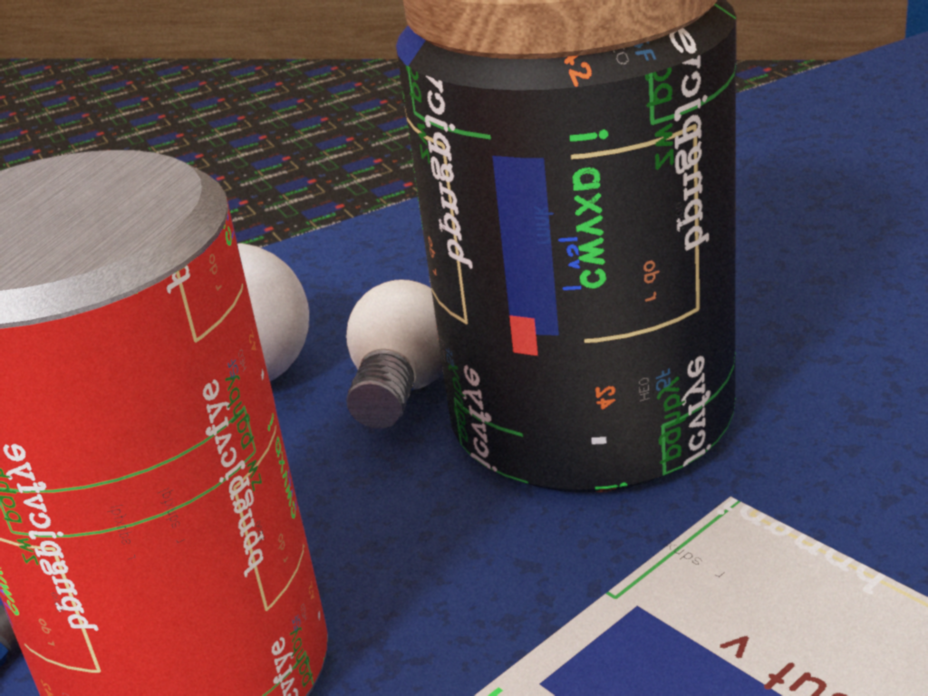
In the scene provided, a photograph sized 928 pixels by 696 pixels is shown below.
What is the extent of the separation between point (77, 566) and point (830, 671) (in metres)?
0.16

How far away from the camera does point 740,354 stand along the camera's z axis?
392 millimetres

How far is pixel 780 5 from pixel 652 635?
9.298ft

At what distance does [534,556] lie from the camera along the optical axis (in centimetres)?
32.5

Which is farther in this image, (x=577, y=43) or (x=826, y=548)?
(x=826, y=548)

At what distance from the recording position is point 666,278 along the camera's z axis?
307 millimetres

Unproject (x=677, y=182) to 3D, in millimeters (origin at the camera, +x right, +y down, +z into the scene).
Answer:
(49, -38, 295)

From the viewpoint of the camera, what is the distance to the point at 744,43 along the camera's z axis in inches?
117.55

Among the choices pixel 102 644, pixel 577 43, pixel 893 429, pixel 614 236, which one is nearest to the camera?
pixel 102 644

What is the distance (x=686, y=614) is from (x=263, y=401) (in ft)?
0.38

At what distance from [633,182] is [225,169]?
8.506 ft

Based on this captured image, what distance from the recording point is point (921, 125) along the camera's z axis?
1.696ft

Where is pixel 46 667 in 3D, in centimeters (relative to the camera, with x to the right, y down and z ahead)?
(-8.7, 6.6, 26.4)

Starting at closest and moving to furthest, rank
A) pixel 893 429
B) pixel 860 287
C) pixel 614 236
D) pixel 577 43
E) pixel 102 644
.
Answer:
pixel 102 644
pixel 577 43
pixel 614 236
pixel 893 429
pixel 860 287

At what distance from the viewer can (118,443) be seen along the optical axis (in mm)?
229

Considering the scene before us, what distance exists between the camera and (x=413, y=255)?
47.1 centimetres

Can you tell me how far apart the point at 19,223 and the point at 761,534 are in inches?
7.59

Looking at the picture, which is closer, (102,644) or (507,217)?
(102,644)

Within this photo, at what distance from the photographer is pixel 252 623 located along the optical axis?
0.869ft

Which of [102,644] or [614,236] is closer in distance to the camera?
[102,644]

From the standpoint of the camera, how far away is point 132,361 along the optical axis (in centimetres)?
22.4

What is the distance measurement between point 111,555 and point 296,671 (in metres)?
0.06

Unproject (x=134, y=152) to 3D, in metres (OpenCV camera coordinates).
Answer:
(-0.067, -0.040, 0.260)
